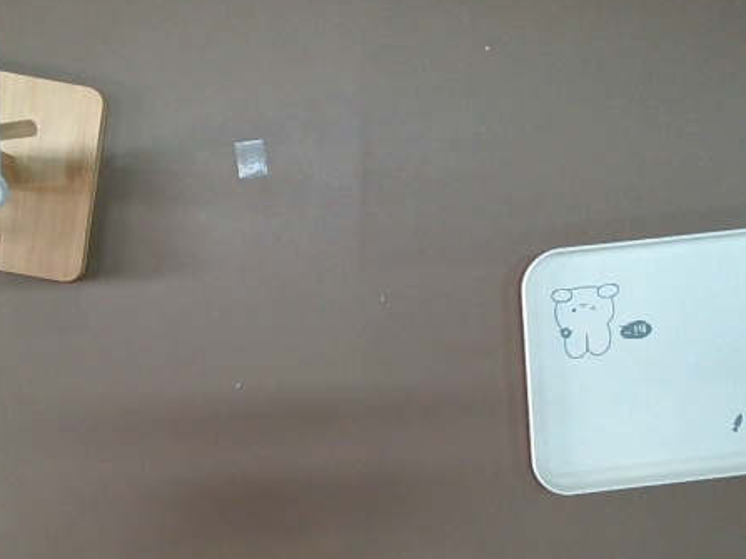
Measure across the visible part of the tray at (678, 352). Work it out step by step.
Actual size ≈ 21.7 cm
Opposite edges: (670, 238), (697, 478)
Size in pixels = √((697 − 670)² + (478 − 238)²) = 242 px
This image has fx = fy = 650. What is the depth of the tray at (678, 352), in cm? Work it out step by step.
Distance = focal length × actual size ÷ size in pixels = 650 × 21.7 ÷ 242 = 58.3 cm
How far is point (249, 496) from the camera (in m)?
0.57
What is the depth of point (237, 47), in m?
0.53
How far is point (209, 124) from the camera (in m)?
0.53
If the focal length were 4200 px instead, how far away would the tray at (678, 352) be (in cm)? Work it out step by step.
Distance = focal length × actual size ÷ size in pixels = 4200 × 21.7 ÷ 242 = 376.6 cm
